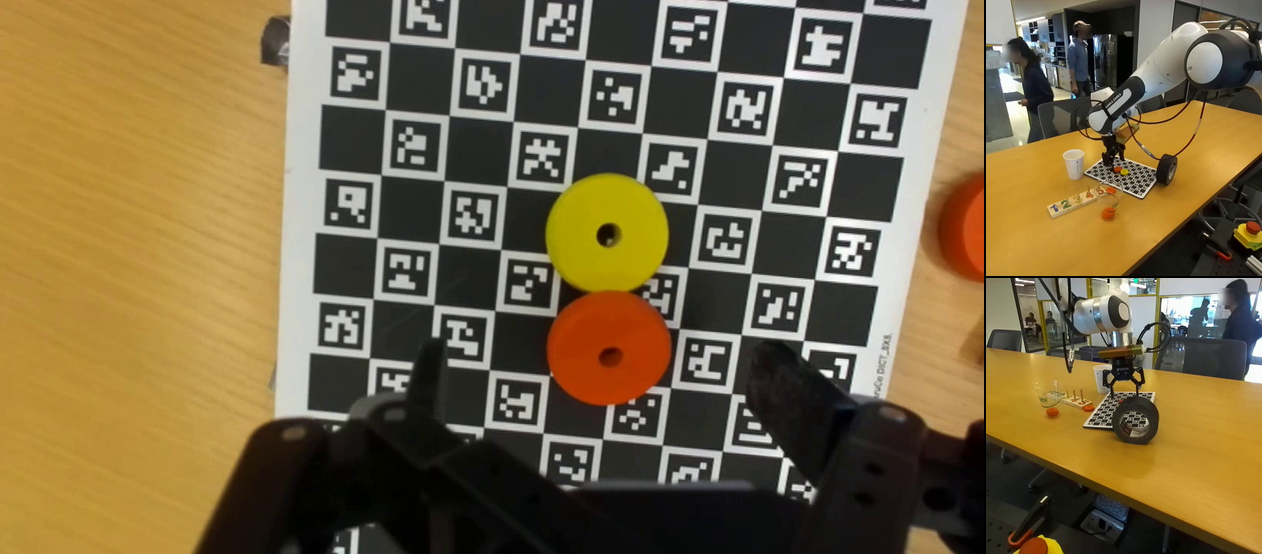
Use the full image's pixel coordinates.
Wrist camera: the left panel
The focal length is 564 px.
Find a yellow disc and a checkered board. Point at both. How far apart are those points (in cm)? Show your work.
Yellow disc: at (593, 261), depth ≈ 16.9 cm
Checkered board: at (480, 145), depth ≈ 17.5 cm
Gap across the image ≈ 4.9 cm
Depth gap = 17.5 − 16.9 = 0.6 cm
Straight-line distance = √(gap across the image² + depth gap²) = √(4.9² + 0.6²) = 4.9 cm
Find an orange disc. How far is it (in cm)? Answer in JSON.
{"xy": [608, 331], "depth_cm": 16.6}
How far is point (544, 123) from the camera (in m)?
0.174
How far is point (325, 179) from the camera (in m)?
0.178
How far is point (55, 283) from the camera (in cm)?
21.6
